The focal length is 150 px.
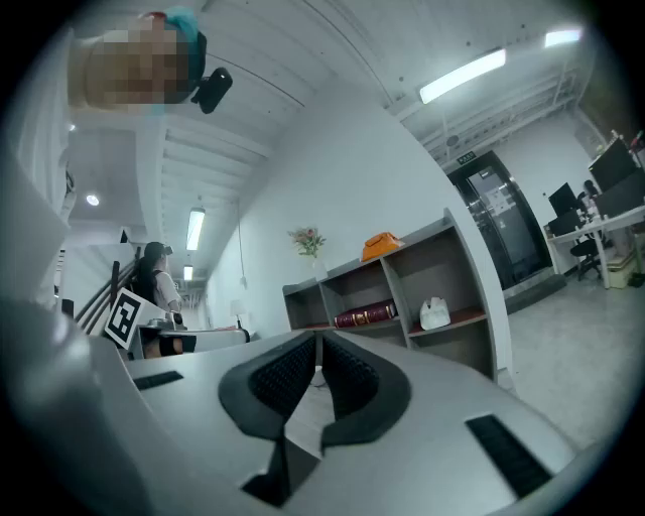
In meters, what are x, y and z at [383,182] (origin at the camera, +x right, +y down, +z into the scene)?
(0.285, -0.346, 0.650)

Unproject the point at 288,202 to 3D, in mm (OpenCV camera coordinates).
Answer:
(-273, -433, 1161)

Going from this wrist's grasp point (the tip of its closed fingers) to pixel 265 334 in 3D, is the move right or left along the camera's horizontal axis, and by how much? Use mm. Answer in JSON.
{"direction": "left", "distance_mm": 558}

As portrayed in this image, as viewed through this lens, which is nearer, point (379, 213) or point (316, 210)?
point (379, 213)

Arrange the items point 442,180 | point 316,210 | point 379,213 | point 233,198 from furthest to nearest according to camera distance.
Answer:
1. point 233,198
2. point 316,210
3. point 379,213
4. point 442,180

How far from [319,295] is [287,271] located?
1.243 feet

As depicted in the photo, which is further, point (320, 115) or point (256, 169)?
point (256, 169)

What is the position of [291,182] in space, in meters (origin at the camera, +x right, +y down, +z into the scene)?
(-0.253, -0.595, 1.152)

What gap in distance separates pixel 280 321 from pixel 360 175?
1.19 metres

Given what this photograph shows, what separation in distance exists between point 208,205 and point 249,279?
5.135 ft

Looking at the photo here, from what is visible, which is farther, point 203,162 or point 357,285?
point 203,162

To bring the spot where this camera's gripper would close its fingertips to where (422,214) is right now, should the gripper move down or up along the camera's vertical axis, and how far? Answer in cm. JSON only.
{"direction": "up", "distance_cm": 22.1}

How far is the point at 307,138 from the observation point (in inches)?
41.83

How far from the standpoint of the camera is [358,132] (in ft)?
2.44

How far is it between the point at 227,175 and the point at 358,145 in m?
1.86

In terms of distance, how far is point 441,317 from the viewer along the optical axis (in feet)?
1.22

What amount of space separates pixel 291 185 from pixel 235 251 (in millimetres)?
1439

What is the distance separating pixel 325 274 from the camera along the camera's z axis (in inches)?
30.34

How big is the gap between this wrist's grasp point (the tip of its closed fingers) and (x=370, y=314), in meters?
0.44

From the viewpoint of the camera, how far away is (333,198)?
0.85m

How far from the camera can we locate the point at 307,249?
0.79m

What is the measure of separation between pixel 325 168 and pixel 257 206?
1007mm

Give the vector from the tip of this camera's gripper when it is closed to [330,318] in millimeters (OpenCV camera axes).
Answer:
(39, 230, 551)

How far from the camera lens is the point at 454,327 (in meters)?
0.34

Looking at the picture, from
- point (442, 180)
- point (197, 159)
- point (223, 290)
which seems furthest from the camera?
point (223, 290)

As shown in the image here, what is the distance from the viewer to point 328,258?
33.68 inches

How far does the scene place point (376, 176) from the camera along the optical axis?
0.67 metres
